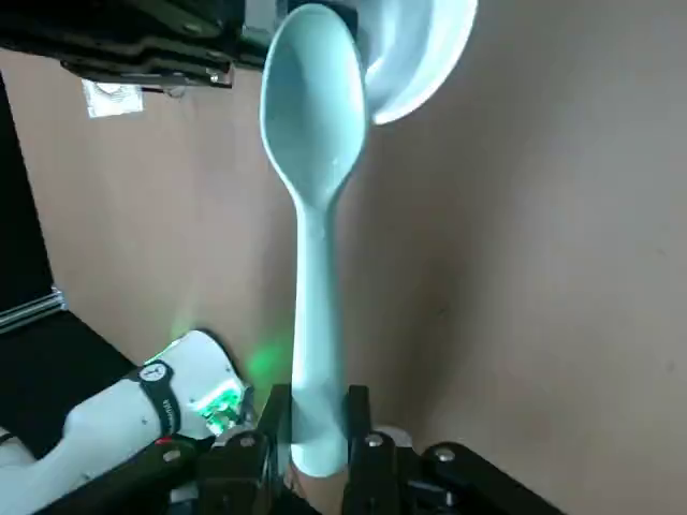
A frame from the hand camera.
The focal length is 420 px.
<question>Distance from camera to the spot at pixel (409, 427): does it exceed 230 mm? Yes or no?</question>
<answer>yes</answer>
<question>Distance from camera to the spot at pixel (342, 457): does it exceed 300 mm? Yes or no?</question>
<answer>no</answer>
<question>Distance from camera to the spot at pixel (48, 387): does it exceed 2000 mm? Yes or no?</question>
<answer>no</answer>
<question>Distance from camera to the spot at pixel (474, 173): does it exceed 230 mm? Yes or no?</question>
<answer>yes</answer>
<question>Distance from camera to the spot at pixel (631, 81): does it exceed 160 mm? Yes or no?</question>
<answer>yes</answer>
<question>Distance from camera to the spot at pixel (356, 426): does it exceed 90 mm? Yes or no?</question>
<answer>yes</answer>
